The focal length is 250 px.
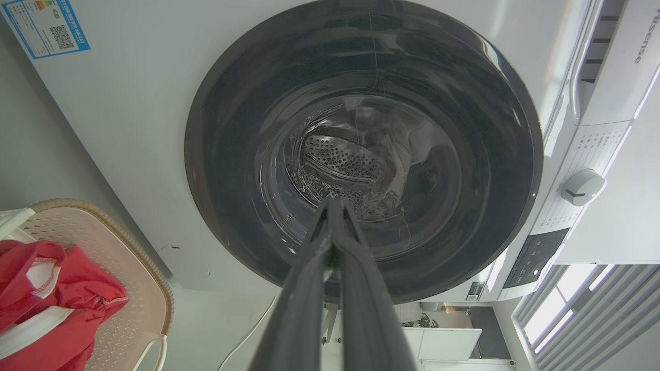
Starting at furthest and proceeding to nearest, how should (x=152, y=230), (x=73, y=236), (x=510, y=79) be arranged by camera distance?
(x=152, y=230) → (x=73, y=236) → (x=510, y=79)

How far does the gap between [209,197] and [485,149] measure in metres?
0.38

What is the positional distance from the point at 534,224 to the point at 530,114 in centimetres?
18.3

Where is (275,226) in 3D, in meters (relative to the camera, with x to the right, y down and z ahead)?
(-0.089, 0.078, 0.423)

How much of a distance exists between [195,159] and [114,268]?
23.0cm

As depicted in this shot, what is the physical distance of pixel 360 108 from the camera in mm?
328

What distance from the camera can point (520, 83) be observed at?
0.25 meters

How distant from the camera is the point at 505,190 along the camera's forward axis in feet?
1.05

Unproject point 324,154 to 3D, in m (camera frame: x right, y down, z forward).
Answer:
(-0.007, -0.040, 0.402)

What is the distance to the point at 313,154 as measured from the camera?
402 millimetres

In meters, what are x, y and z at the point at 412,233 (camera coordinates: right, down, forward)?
(0.139, 0.090, 0.425)

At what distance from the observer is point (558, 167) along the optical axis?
1.021 ft

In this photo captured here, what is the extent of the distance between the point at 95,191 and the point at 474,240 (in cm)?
64.6

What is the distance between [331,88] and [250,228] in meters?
0.25

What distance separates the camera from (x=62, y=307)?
307mm

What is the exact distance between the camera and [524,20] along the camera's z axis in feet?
0.79

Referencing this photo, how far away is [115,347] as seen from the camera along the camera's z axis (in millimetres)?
387

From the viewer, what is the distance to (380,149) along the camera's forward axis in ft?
1.25

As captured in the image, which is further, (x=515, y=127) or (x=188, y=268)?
(x=188, y=268)

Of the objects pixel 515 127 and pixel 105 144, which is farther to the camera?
pixel 105 144

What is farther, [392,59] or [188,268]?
[188,268]

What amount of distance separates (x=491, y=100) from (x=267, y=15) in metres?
0.25

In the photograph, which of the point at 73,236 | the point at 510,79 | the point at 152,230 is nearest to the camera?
the point at 510,79
